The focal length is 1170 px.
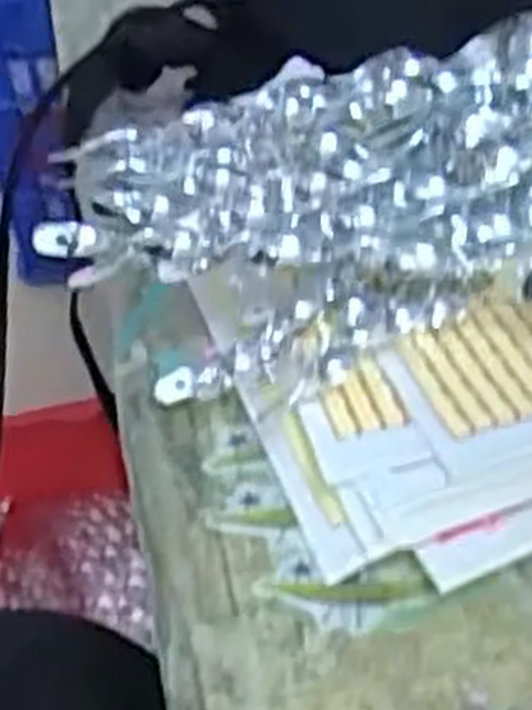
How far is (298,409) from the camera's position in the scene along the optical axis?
41.4 centimetres

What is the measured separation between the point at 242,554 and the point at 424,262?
4.91 inches

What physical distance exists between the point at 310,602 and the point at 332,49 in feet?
0.896

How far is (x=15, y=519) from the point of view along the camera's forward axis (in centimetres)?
108.1

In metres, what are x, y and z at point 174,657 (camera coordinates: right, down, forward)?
(-0.028, 0.095, 0.369)

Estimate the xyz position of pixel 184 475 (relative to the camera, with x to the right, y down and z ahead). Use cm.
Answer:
(-2.8, 4.2, 41.4)

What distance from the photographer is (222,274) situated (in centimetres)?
44.5

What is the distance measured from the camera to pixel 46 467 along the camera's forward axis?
1065 mm

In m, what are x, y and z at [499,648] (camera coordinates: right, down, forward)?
(0.074, 0.093, 0.361)

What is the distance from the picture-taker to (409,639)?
1.203 feet

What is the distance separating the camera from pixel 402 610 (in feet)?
1.226

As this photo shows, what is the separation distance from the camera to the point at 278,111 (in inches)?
18.69

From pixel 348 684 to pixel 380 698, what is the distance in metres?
0.011

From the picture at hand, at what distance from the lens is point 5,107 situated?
1275 millimetres

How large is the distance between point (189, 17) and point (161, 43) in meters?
0.026

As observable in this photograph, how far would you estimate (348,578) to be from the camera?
38.2cm
